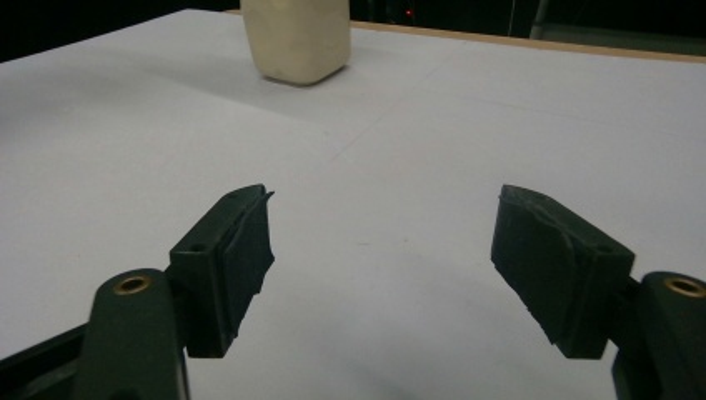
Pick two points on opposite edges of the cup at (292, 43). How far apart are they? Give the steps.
Real span ≈ 9.4 cm
Opposite edges: (250, 43), (350, 43)
Span in pixels = 350 − 250 = 100 px
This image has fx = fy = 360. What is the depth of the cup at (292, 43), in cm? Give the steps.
Depth = focal length × real span / span in pixels = 360 × 9.4 / 100 = 33.8 cm
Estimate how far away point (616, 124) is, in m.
0.256
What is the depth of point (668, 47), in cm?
117.6
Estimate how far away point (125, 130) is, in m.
0.295
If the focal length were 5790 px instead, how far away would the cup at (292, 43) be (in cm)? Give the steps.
Depth = focal length × real span / span in pixels = 5790 × 9.4 / 100 = 544.3 cm
